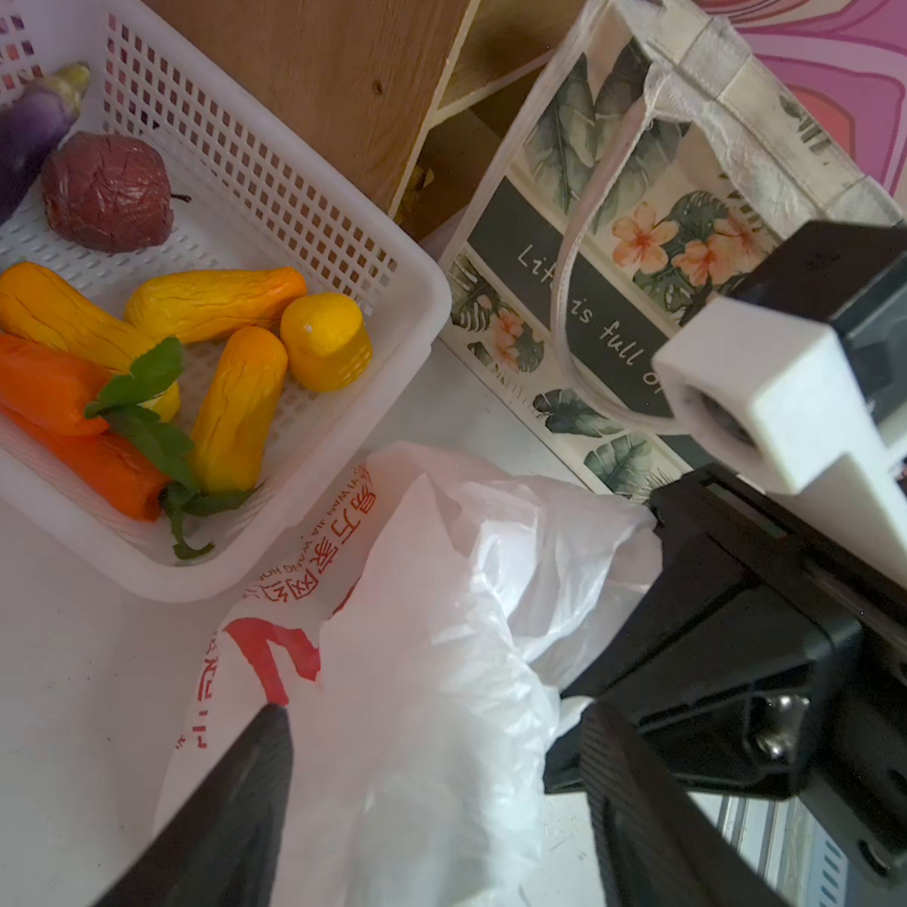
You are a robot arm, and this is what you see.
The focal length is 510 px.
**Question:** Is the gripper's right side, from the camera's view, the side facing the carrot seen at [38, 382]?
**Answer:** no

**Question:** Would a small move of the gripper to the camera's right take it farther from the carrot?
**Answer:** yes

